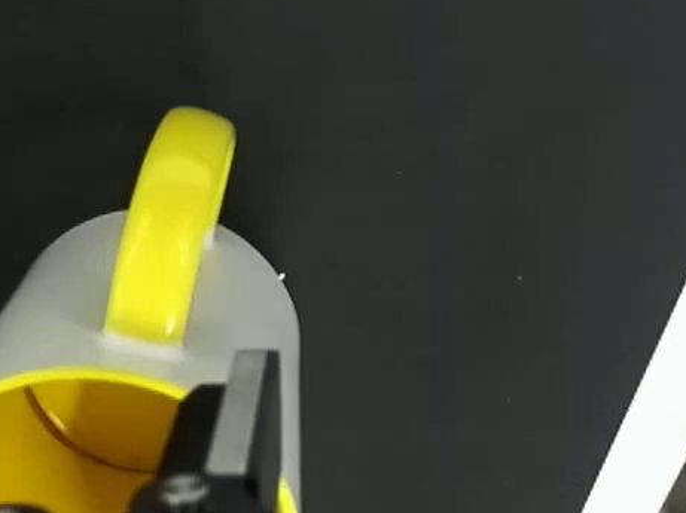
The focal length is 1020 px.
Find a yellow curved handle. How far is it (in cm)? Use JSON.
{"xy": [194, 142], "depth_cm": 21.3}
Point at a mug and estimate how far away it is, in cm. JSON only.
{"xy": [154, 295], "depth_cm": 19.6}
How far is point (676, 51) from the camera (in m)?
0.270
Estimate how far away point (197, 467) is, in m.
0.123
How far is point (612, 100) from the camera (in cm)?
27.4
